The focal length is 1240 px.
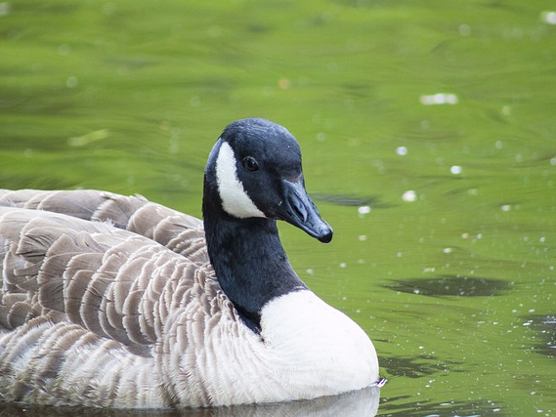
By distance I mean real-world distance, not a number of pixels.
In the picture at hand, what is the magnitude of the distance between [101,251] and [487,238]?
4.44 metres

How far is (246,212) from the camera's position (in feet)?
29.7

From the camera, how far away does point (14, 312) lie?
29.1 ft

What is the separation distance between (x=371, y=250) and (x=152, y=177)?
3.08 m

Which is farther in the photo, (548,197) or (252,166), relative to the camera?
(548,197)

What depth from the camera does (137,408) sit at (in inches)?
342

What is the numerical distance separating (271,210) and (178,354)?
1215 millimetres

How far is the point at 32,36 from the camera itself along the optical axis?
770 inches

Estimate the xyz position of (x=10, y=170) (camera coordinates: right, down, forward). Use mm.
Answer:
(-2954, -420, 13689)

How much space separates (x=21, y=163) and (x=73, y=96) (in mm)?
2782

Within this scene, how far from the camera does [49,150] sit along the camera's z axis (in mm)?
14454

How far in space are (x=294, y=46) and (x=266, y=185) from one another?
10170mm

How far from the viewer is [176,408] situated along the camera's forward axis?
342 inches

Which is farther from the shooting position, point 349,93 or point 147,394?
point 349,93

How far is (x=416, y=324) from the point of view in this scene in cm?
1005

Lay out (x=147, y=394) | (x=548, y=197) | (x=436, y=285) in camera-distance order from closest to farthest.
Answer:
1. (x=147, y=394)
2. (x=436, y=285)
3. (x=548, y=197)

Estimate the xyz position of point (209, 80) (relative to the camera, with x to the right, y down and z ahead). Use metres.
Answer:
(-0.95, -1.78, 17.22)

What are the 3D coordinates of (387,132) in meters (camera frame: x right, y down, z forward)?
(1.34, -0.93, 15.17)

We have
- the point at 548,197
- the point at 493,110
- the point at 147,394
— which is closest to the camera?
the point at 147,394

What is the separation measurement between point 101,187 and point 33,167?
1.08 meters

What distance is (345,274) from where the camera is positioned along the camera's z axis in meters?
11.2

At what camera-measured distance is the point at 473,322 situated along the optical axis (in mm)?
10078

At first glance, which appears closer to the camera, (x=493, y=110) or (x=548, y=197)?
(x=548, y=197)
